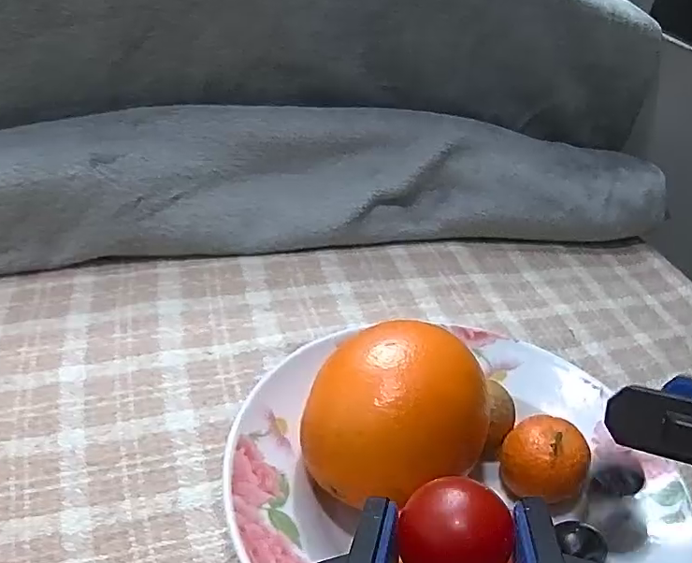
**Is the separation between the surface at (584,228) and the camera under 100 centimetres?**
Yes

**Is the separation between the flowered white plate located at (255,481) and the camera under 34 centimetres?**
Yes

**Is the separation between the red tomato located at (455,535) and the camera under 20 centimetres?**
Yes

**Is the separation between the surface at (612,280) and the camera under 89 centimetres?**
Yes

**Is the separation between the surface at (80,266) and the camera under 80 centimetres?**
Yes

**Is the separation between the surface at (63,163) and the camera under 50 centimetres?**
Yes

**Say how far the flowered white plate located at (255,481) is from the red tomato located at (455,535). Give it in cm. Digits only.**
9.3

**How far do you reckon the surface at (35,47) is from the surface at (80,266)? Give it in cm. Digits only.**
13.2

